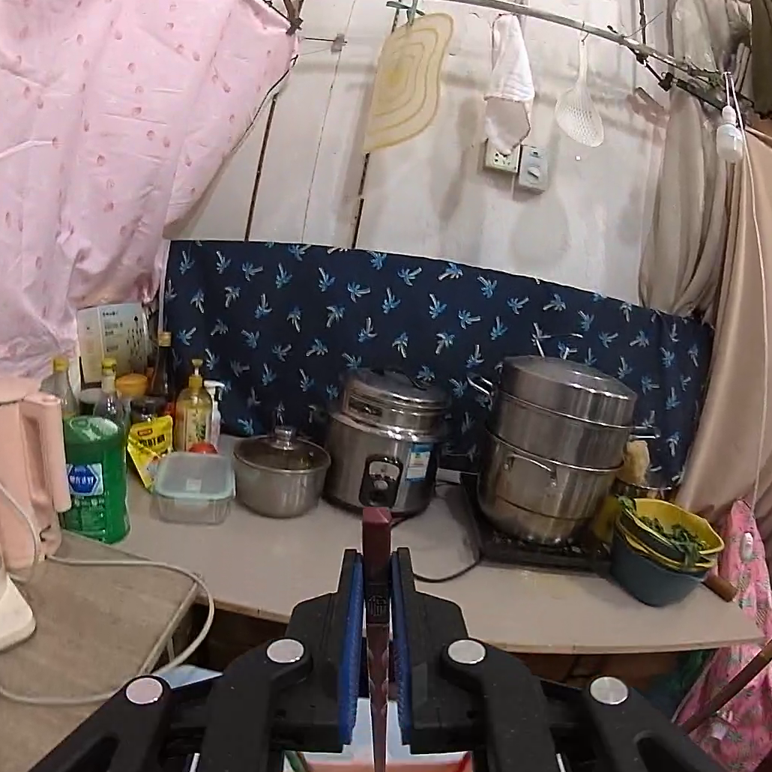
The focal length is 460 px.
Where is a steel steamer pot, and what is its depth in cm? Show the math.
Position in the image: (389, 420)
Opposite edges: (328, 432), (438, 450)
Apparent size = √((438 − 328)² + (450 − 432)²) = 111 px
True size ≈ 21.7 cm
Distance = focal length × true size ÷ apparent size = 460 × 21.7 ÷ 111 = 89.9 cm
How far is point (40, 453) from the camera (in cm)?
47.8
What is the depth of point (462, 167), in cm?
103.4
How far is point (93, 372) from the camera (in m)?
0.865
